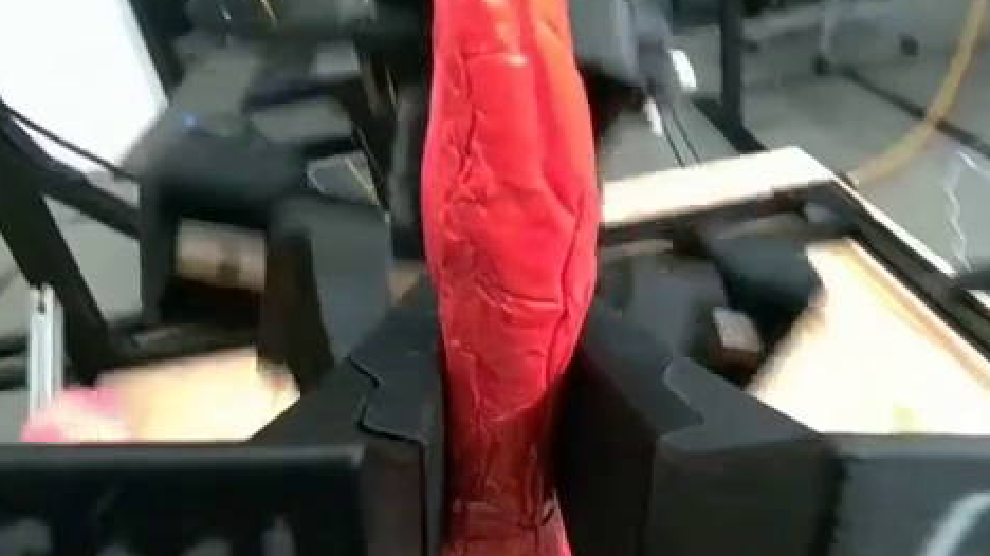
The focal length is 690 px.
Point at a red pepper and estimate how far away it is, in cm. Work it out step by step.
Position in the image: (498, 201)
Opposite edges: (421, 180), (597, 178)
Size in pixels = √((597 − 421)² + (180 − 178)²) = 176 px
Actual size ≈ 2.0 cm
Distance = focal length × actual size / size in pixels = 690 × 2.0 / 176 = 7.8 cm
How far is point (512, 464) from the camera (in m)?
0.079
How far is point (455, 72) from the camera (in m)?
0.075
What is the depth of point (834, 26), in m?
3.310
